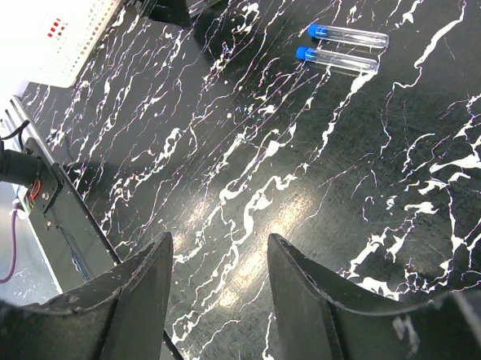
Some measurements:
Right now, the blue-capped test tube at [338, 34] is 11.6 in from the gripper tips.
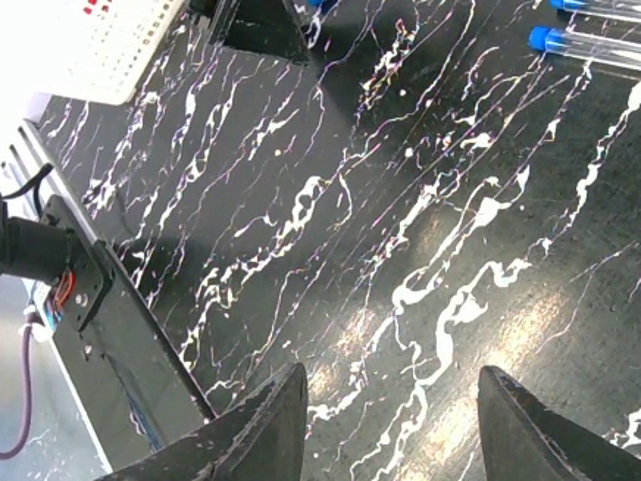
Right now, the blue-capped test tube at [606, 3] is 11.6 in from the gripper tips.
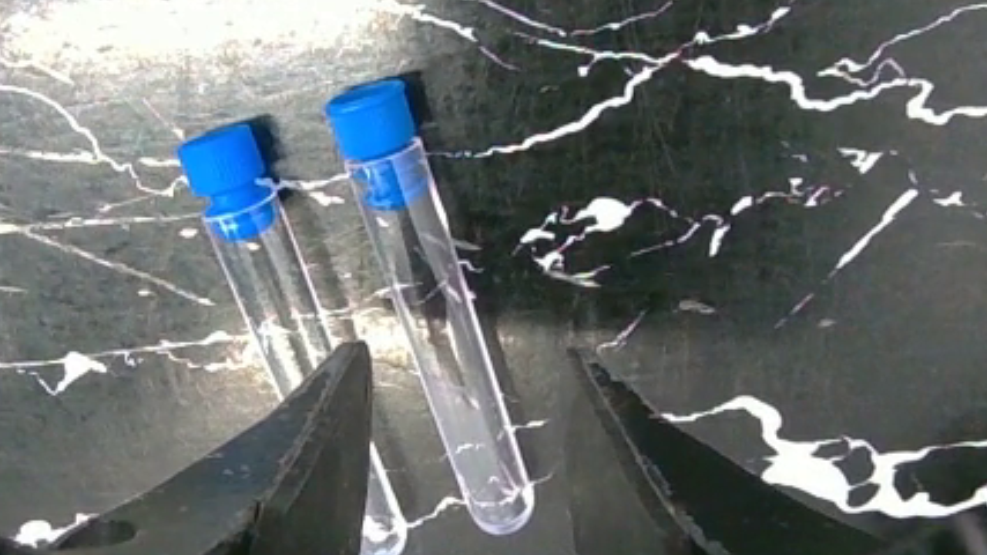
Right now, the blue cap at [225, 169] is 1.9 in from the gripper tips.
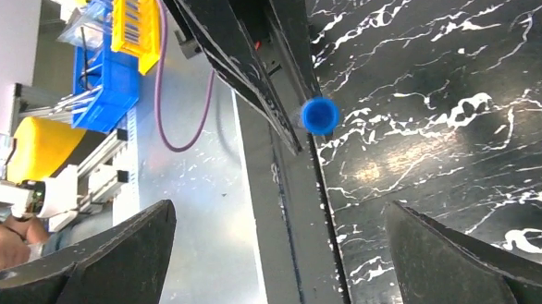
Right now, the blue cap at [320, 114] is 1.7 in from the gripper tips.
